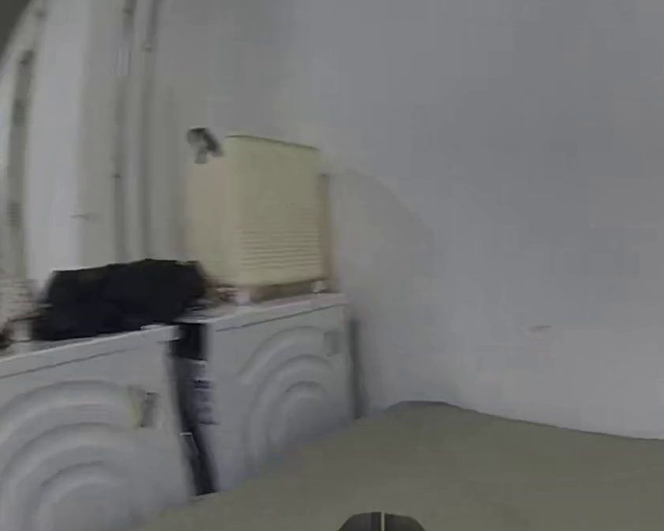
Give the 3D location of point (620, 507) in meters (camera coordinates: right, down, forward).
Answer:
(0.524, 0.432, 0.620)

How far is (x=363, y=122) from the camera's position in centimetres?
150.5

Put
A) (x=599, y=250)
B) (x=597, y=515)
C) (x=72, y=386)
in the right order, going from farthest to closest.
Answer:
1. (x=599, y=250)
2. (x=72, y=386)
3. (x=597, y=515)

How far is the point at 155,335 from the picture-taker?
895mm

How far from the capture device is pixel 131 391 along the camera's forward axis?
0.83m

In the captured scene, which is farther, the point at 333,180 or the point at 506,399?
the point at 333,180

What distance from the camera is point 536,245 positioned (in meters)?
1.17

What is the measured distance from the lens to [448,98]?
131.1cm

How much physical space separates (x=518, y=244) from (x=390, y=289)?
45.3 centimetres

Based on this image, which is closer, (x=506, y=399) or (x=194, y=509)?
(x=194, y=509)

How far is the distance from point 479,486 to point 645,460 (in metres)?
0.42

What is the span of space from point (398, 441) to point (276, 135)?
123.0 cm

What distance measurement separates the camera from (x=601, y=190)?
1.04 meters

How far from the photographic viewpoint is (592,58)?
103.1 cm

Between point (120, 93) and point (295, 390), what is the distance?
1451 millimetres

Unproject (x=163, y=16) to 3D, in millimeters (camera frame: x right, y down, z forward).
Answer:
(-796, -1168, 1830)

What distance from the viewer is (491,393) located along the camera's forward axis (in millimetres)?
1257

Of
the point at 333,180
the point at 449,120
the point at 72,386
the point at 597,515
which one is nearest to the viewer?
the point at 597,515

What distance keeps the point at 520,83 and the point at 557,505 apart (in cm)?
110.1

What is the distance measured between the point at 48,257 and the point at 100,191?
455 millimetres

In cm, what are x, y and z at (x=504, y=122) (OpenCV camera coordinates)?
(48.3, -42.7, 120.3)

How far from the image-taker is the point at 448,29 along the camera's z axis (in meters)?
1.29

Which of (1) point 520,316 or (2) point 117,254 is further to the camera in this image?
(2) point 117,254
